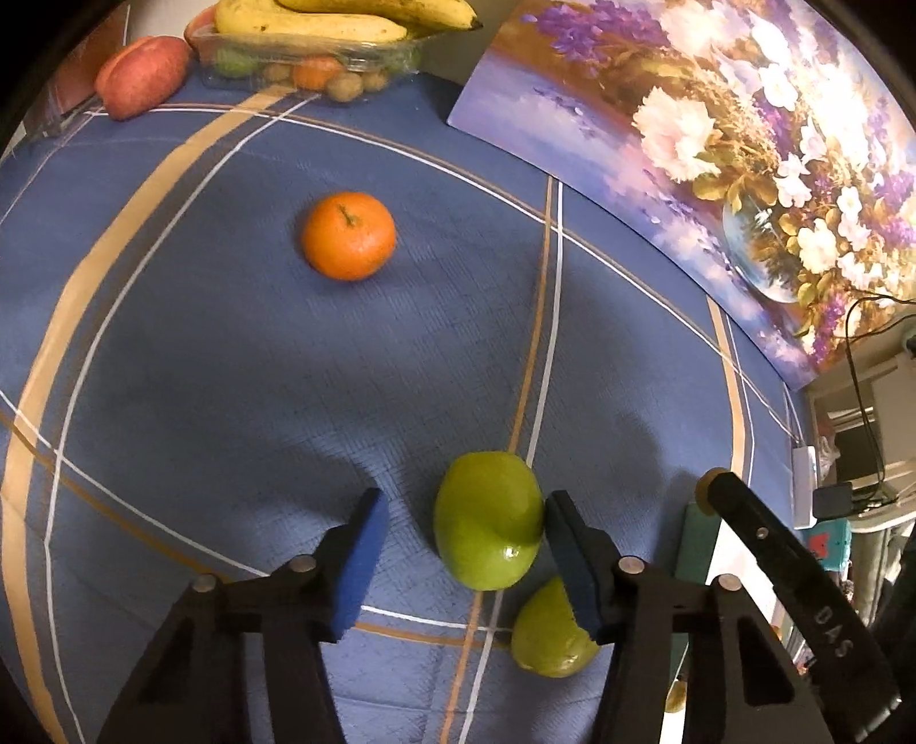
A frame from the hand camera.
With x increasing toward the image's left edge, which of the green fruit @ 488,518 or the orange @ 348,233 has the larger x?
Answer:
The orange.
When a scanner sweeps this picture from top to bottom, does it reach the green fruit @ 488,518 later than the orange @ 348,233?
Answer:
Yes.
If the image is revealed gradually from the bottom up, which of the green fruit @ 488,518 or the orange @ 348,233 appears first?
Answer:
The green fruit.
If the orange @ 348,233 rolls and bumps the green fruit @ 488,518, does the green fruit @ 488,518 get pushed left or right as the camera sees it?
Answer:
Right.
